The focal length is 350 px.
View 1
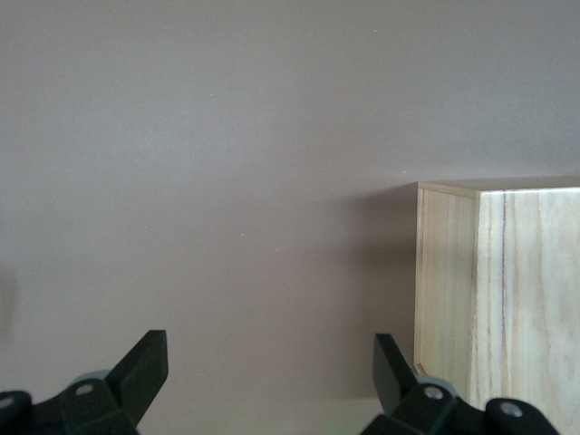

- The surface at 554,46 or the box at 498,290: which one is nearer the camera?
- The nearer one is the box at 498,290.
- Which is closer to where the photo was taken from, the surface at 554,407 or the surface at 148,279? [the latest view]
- The surface at 554,407 is in front.
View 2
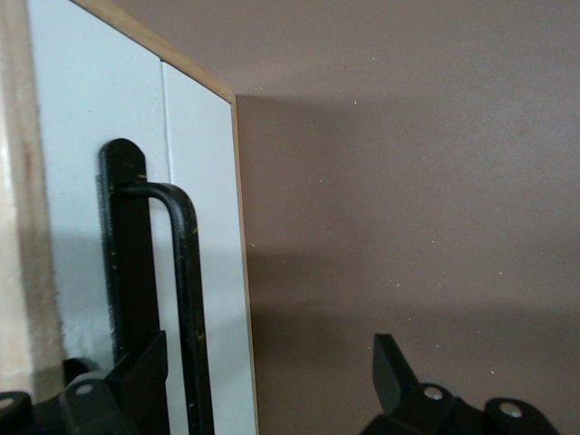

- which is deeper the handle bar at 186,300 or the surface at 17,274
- It would be the handle bar at 186,300.
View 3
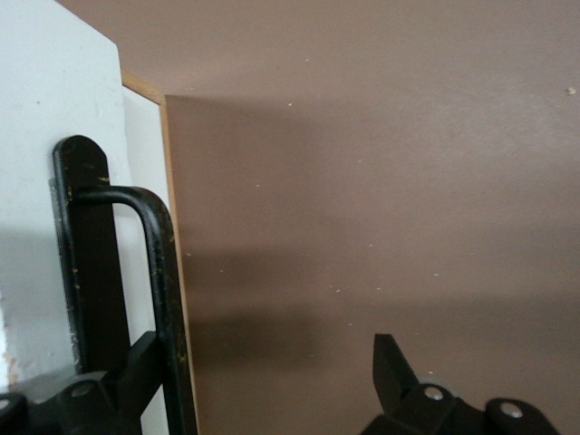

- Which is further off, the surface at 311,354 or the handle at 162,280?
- The surface at 311,354 is farther.
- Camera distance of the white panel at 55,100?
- Somewhere near 13.7 cm.
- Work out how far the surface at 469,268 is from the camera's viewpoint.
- 27.1 cm from the camera.
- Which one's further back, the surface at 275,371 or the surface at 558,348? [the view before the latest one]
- The surface at 275,371.
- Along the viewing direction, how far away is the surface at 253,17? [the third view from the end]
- The depth is 56.6 cm.
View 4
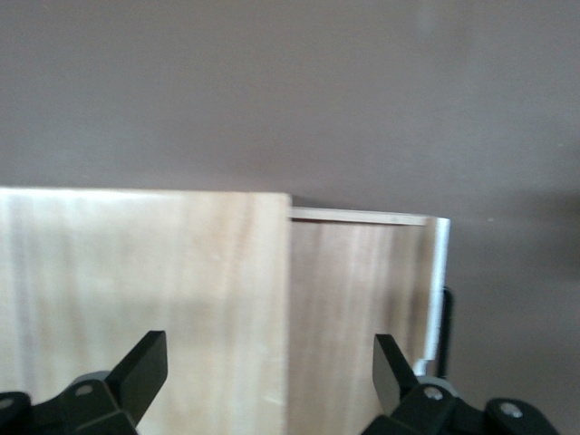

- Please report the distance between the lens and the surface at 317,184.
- 50.9 cm.
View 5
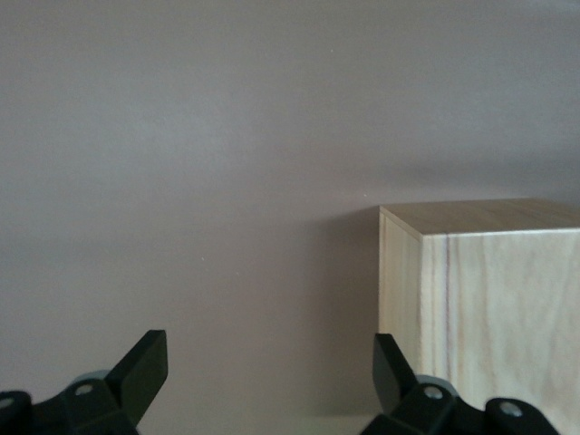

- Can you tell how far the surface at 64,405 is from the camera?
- Looks like 9.7 cm.
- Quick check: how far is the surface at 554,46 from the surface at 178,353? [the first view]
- Looks like 84.4 cm.
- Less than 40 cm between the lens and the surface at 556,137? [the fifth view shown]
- No.
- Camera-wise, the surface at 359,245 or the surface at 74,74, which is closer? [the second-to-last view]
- It's the surface at 359,245.
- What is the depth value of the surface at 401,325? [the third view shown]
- Around 28.0 cm.
